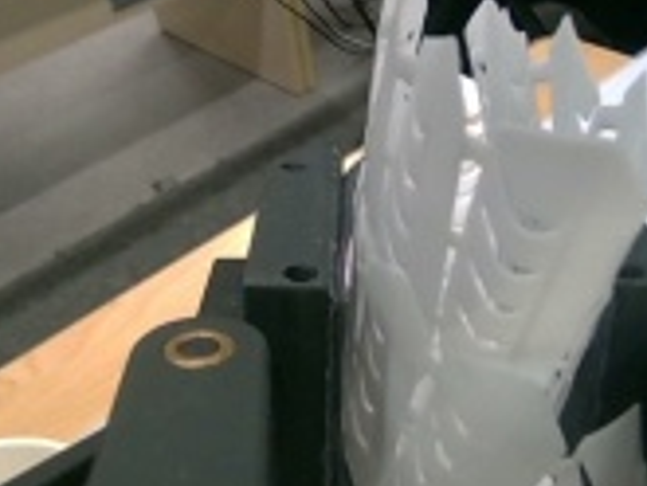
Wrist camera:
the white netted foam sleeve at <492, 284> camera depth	8 centimetres
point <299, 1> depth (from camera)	172 centimetres
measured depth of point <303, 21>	174 centimetres
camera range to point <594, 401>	8 centimetres
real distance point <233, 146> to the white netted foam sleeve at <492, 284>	164 centimetres
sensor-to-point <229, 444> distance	6 centimetres
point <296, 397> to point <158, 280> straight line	45 centimetres
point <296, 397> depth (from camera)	8 centimetres
